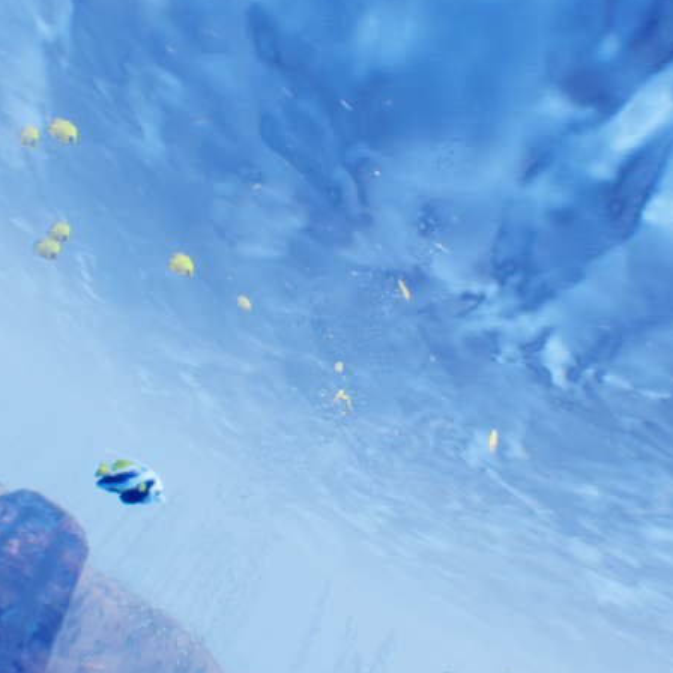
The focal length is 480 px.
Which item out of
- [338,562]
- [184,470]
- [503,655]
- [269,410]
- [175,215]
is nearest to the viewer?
[175,215]

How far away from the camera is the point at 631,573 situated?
19.5 m

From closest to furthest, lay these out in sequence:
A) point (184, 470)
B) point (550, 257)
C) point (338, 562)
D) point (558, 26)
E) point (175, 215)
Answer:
point (558, 26), point (550, 257), point (175, 215), point (338, 562), point (184, 470)

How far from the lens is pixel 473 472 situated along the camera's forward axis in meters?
19.9

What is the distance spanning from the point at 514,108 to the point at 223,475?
51.8m

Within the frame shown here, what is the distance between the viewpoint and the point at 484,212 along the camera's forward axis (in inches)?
398

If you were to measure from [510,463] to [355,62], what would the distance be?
1450 centimetres

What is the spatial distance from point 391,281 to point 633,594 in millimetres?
18487

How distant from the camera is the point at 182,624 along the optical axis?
10.5m

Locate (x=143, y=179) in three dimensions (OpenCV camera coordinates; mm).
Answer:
(-6457, -5261, 15938)

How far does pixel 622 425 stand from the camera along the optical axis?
512 inches

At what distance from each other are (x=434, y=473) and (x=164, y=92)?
18361 mm

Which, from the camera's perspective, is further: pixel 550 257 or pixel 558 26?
pixel 550 257

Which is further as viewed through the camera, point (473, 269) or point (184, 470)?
point (184, 470)

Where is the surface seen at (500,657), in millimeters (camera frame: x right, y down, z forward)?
(16656, 32441, 49434)

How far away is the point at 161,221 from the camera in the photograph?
1748cm

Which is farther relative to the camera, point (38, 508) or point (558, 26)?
point (38, 508)

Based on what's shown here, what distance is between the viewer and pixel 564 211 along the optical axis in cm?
916

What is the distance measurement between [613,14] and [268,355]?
17.5 metres

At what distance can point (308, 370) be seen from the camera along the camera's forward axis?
2070 centimetres

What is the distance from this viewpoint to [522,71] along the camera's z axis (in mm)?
7699

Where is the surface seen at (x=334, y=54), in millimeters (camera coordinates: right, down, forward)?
(-43, -5407, 9115)

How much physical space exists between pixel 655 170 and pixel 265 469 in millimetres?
36824
